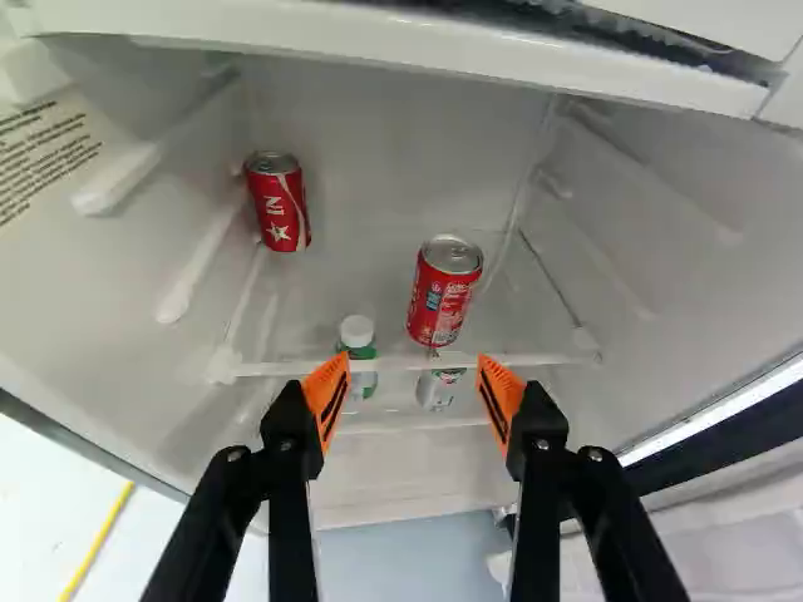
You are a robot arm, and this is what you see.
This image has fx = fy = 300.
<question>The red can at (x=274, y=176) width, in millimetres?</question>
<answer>55</answer>
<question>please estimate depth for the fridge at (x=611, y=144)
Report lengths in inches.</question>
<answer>12.2</answer>
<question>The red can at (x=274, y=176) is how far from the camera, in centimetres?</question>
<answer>30.9</answer>
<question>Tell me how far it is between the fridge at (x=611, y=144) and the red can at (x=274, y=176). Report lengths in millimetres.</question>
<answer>355</answer>
